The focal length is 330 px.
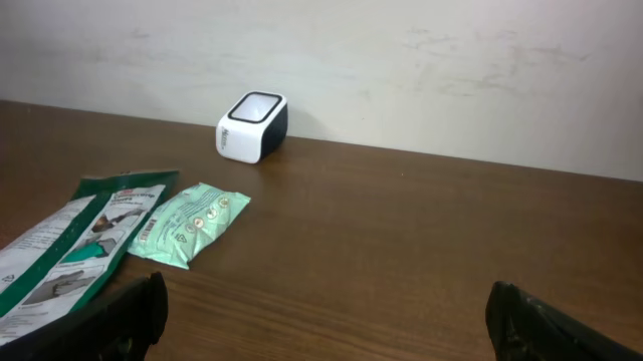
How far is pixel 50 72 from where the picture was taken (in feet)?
2.408

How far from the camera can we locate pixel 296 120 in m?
0.642

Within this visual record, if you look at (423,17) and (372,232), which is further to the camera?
(423,17)

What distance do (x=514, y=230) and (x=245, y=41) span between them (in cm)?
52.8

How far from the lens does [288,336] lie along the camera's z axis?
0.893 ft

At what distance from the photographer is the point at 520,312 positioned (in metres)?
0.079

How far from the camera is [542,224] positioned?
1.403 ft

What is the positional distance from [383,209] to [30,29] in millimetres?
831

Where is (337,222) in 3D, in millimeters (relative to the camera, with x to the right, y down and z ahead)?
(23, 55, 415)

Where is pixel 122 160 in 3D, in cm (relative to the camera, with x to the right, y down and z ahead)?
(-32.8, -3.1, 54.1)

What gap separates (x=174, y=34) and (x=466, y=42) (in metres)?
0.524

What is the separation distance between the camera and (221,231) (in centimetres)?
35.2

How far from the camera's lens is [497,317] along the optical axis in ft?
0.290

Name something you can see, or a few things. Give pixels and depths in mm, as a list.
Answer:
- packet (191,223): 335 mm
- table (422,231): 405 mm
- scanner (252,126): 525 mm

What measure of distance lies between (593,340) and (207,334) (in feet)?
0.896

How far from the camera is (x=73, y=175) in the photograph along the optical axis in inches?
19.38

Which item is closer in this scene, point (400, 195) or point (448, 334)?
point (448, 334)

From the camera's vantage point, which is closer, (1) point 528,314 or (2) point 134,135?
(1) point 528,314
